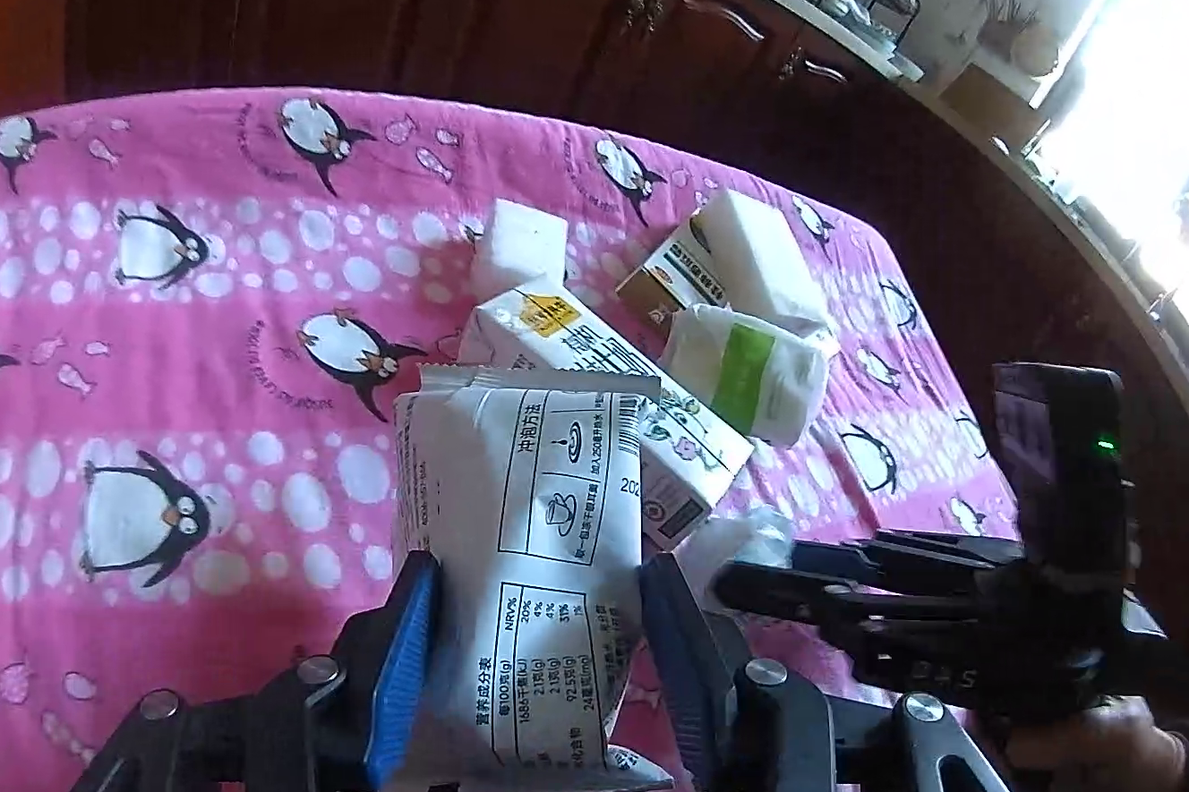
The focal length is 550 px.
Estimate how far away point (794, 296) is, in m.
0.28
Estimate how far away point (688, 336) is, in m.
0.26
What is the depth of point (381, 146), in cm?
26.7
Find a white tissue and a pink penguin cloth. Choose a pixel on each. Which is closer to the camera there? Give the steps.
White tissue: at (526, 242), depth: about 25.8 cm
Pink penguin cloth: at (137, 335), depth: about 19.1 cm
Compare the depths: 19.1 < 25.8
Answer: pink penguin cloth
